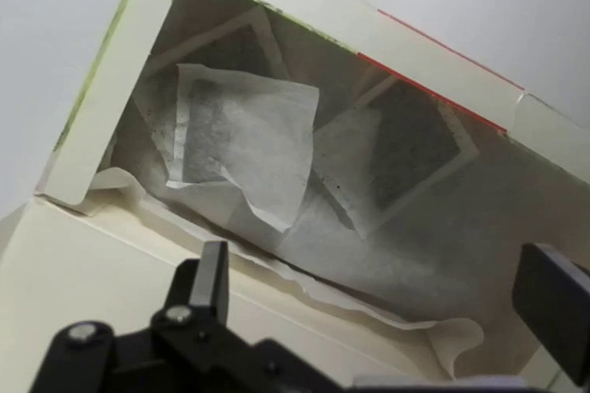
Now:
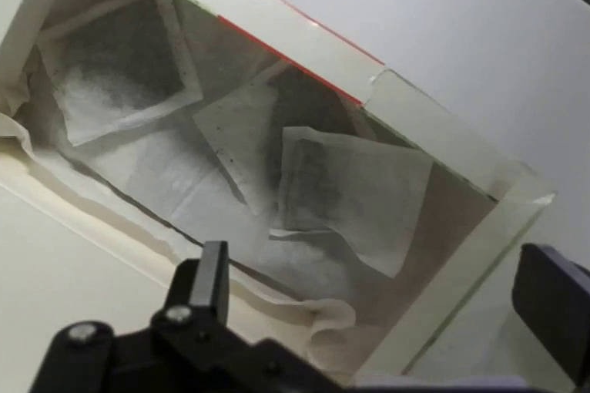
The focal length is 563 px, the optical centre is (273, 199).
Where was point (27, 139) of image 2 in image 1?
[138, 188]
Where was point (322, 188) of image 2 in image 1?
[426, 205]
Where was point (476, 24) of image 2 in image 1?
[549, 22]
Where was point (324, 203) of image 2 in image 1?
[436, 221]
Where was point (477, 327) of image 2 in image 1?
hidden
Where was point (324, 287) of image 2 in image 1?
[435, 302]
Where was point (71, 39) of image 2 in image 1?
[165, 77]
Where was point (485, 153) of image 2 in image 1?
out of view
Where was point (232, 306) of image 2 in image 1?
[366, 338]
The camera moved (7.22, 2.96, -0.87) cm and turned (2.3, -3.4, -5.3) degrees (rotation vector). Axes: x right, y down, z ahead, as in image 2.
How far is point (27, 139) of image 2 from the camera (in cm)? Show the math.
Match in image 1: (138, 188)
Lens distortion: small
Corrected for the turn = (138, 188) rotated by (-2.3, 3.4, 5.3) degrees = (173, 200)
Disparity in x = 173 - 27 = 146 px
Pixels from centre = 173 - 273 = -100 px
Depth = (focal length · move right - pixels from centre · move ahead) / disparity = (563 · 7.22 - (-100) · (-0.87)) / 146 = (4064.86 - 87) / 146 = 3977.86 / 146 = 27.2 cm
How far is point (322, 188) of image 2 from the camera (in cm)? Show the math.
Match in image 1: (426, 205)
Lens distortion: small
Corrected for the turn = (426, 205) rotated by (-2.3, 3.4, 5.3) degrees = (460, 244)
Disparity in x = 460 - 322 = 138 px
Pixels from centre = 460 - 273 = 187 px
Depth = (focal length · move right - pixels from centre · move ahead) / disparity = (563 · 7.22 - 187 · (-0.87)) / 138 = (4064.86 - (-162.69)) / 138 = 4227.55 / 138 = 30.6 cm
